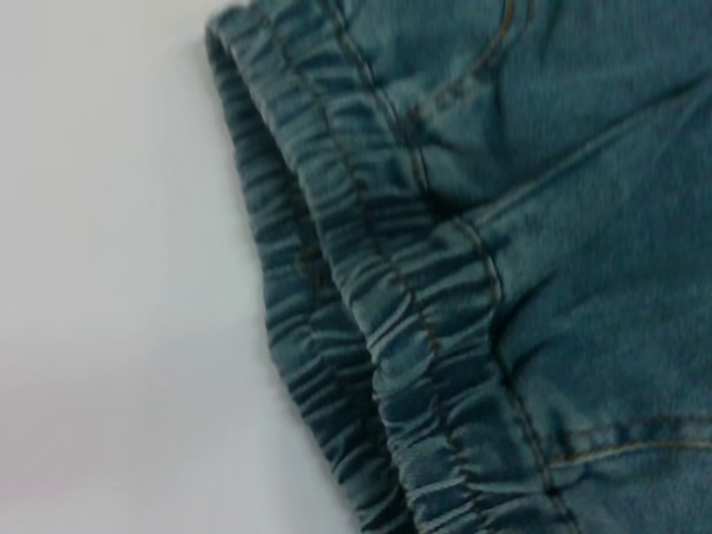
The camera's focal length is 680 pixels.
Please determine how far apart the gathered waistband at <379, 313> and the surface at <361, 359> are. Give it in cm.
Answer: 1.8 cm.
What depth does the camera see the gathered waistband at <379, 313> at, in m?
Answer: 0.191 m.
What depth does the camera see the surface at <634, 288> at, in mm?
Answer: 205 mm.
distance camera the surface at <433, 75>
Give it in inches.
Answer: 8.8 in.
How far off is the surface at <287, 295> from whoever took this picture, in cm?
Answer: 20.7 cm.
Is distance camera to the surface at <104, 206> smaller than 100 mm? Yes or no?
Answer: No.
